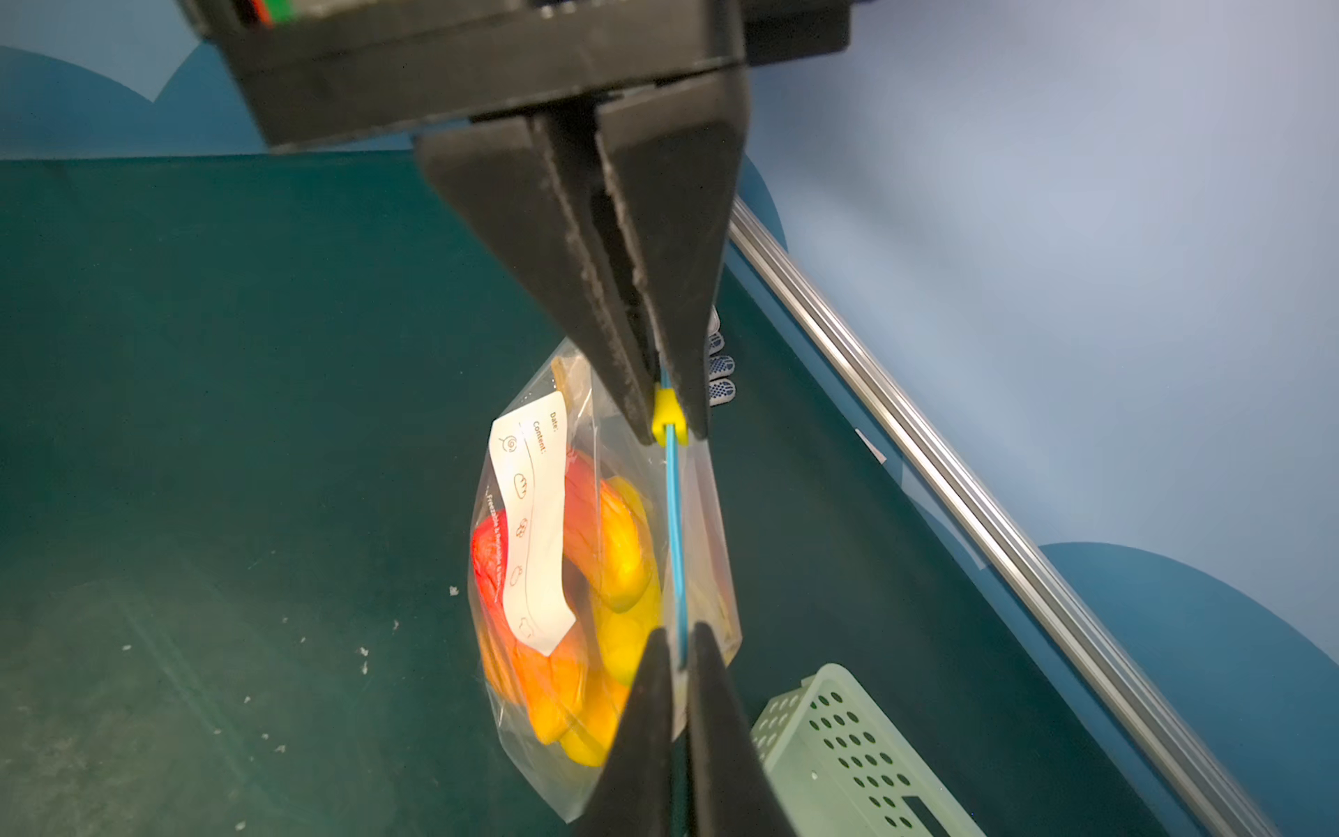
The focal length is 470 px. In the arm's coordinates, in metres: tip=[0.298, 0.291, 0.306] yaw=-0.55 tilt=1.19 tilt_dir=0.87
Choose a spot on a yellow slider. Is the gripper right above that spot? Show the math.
Yellow slider: pixel (668, 420)
Going straight down, the gripper lands at: (673, 659)
Error right in the image ≈ -0.005 m
Error up in the image ≈ 0.047 m
Image right, in the arm's axes = (cos(yaw), sin(yaw)) = (cos(-0.55), sin(-0.55)) = (0.853, -0.523)
Image up, in the arm's axes = (-sin(yaw), cos(yaw)) = (0.523, 0.853)
Move = error right * image right + error up * image up = -0.005 * (0.853, -0.523) + 0.047 * (0.523, 0.853) = (0.020, 0.043) m
New position = tip + move = (0.298, 0.291) + (0.020, 0.043) = (0.318, 0.334) m
Distance to move = sqrt(0.020^2 + 0.043^2) = 0.047 m
Lined up (within 0.02 m)? 0.047 >= 0.02, so no
